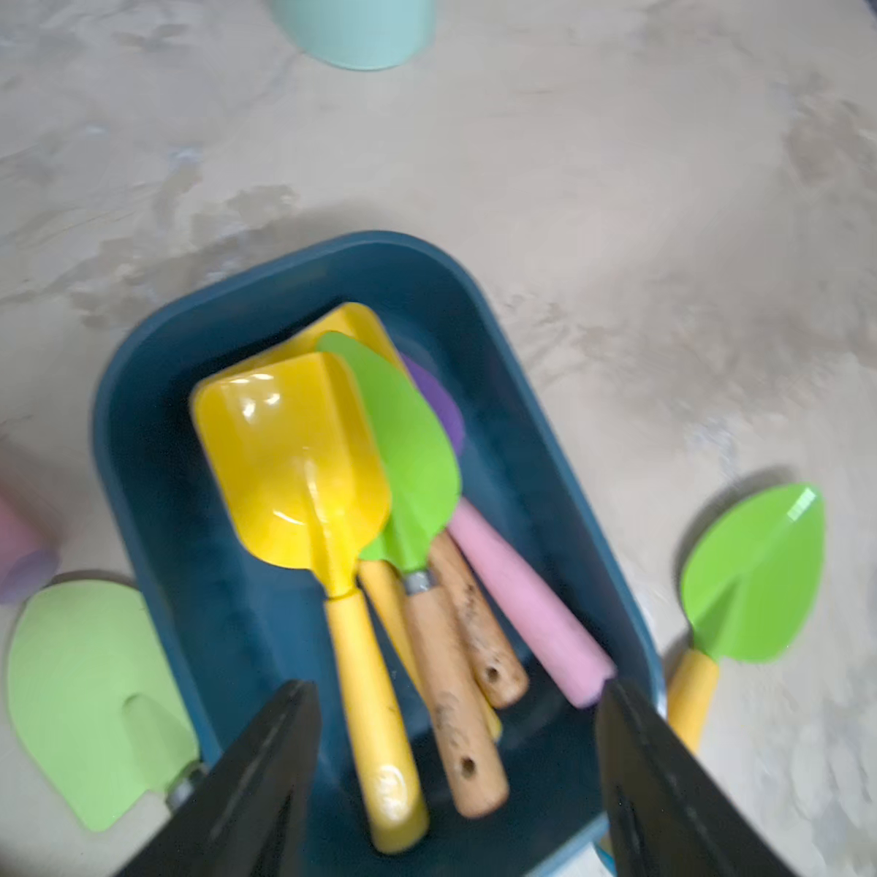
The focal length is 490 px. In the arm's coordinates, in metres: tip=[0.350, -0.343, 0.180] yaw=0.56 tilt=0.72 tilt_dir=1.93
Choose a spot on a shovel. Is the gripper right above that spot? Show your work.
Shovel: at (281, 422)
Where the gripper would land: (412, 621)
Offset right in the image ≈ -0.057 m
Offset up in the image ≈ 0.077 m
Image right, in the arm's axes = (cos(yaw), sin(yaw)) = (cos(0.56), sin(0.56)) = (0.847, 0.531)
Image up, in the arm's axes = (-sin(yaw), cos(yaw)) = (-0.531, 0.847)
Move = offset right × image right + offset up × image up = -0.057 × (0.847, 0.531) + 0.077 × (-0.531, 0.847) = (-0.089, 0.035) m
Goal = tip + move = (0.350, -0.343) + (-0.089, 0.035) = (0.261, -0.308) m
Distance to move = √((-0.089)² + 0.035²) = 0.096 m
Lined up (within 0.02 m)? 0.096 ≥ 0.02, so no
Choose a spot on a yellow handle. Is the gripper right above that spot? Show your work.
Yellow handle: at (389, 777)
Where the gripper would land: (412, 621)
Offset right in the image ≈ -0.006 m
Offset up in the image ≈ -0.059 m
Image right, in the arm's axes = (cos(yaw), sin(yaw)) = (cos(0.56), sin(0.56)) = (0.847, 0.531)
Image up, in the arm's axes = (-sin(yaw), cos(yaw)) = (-0.531, 0.847)
Move = offset right × image right + offset up × image up = -0.006 × (0.847, 0.531) + (-0.059) × (-0.531, 0.847) = (0.026, -0.053) m
Goal = tip + move = (0.350, -0.343) + (0.026, -0.053) = (0.376, -0.396) m
Distance to move = √(0.026² + (-0.053)²) = 0.059 m
Lined up (within 0.02 m)? 0.059 ≥ 0.02, so no
